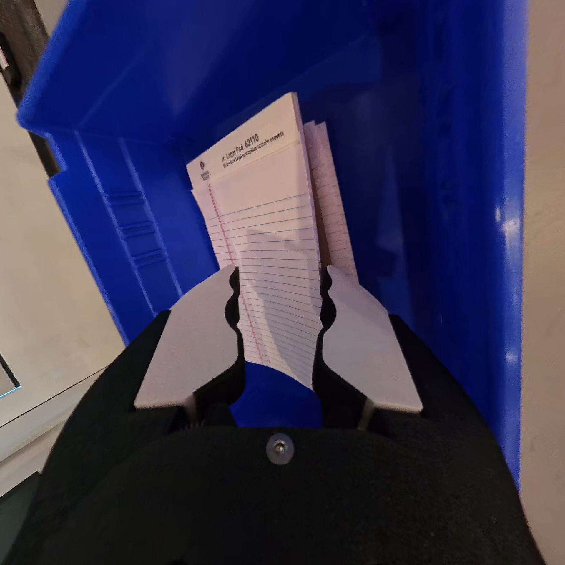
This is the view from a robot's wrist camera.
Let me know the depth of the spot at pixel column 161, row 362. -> I'd estimate 0.072 m.
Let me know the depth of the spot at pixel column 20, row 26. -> I'd estimate 1.479 m.
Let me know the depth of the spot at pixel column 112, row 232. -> I'd estimate 0.165 m.
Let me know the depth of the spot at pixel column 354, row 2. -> I'd estimate 0.106 m.
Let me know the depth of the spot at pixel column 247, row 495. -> I'd estimate 0.043 m.
